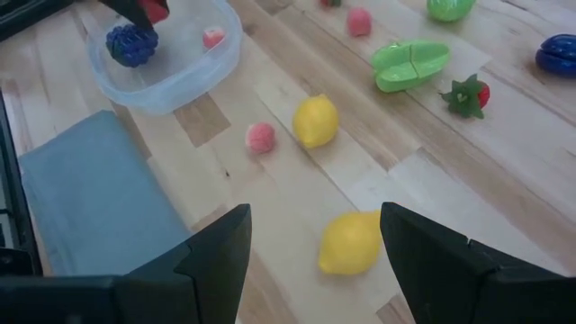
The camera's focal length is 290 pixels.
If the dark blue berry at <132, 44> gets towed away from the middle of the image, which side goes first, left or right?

Left.

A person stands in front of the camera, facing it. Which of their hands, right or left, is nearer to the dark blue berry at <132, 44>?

Right.

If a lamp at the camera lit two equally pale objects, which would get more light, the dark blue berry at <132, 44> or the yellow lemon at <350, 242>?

The yellow lemon.

